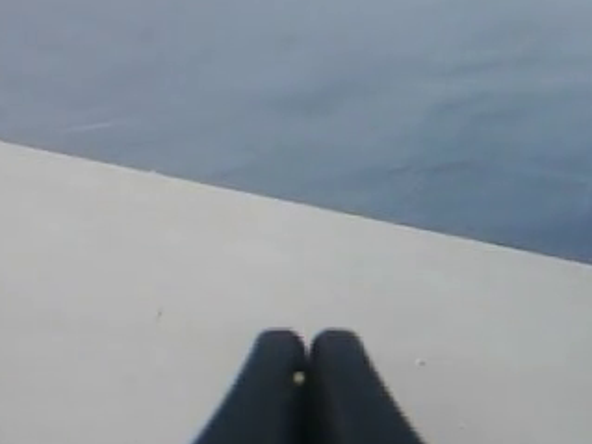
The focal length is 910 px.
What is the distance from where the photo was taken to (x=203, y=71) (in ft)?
2.610

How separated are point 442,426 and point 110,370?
0.202 meters

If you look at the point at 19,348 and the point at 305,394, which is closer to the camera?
the point at 305,394

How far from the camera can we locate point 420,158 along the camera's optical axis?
89.6 centimetres

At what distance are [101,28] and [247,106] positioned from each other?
14.9cm

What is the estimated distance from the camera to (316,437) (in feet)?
0.321

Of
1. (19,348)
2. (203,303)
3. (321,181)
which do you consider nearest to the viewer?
(19,348)

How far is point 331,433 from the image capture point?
0.301ft

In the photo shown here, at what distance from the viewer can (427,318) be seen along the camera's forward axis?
0.649 m

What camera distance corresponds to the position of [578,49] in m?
0.860

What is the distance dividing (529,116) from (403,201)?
0.150m

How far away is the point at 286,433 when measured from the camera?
9.1 cm

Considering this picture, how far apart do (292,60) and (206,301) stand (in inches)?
12.17

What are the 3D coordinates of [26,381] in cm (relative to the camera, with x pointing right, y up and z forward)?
(-13.6, -8.0, 47.3)

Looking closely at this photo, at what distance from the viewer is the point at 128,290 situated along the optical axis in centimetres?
55.7

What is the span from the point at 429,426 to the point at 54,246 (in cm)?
25.1

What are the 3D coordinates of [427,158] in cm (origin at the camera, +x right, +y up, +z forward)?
(13.0, 6.2, 89.8)

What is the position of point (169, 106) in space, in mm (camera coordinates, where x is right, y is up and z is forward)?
(-112, 102, 806)

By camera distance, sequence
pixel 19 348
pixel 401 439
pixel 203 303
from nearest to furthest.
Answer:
pixel 401 439
pixel 19 348
pixel 203 303

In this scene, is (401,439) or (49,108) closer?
(401,439)

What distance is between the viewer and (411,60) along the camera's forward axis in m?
0.835

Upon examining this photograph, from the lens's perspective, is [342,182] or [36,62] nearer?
[36,62]

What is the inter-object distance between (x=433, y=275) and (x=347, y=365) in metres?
0.600
